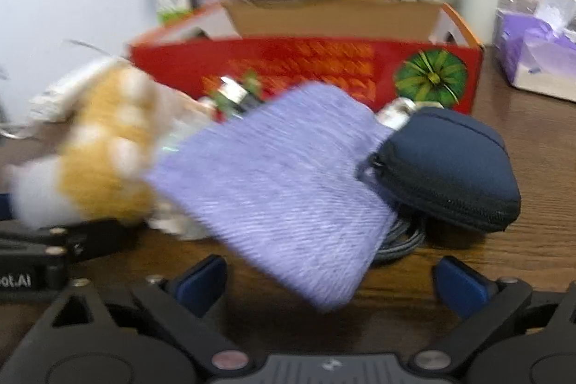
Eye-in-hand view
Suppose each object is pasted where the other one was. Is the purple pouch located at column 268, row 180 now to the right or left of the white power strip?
left
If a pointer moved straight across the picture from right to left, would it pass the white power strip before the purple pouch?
no
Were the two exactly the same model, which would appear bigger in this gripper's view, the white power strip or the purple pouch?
the purple pouch
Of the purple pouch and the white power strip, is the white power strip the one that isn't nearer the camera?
yes
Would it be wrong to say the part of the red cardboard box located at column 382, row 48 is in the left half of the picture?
yes
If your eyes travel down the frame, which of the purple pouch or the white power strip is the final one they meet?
the purple pouch
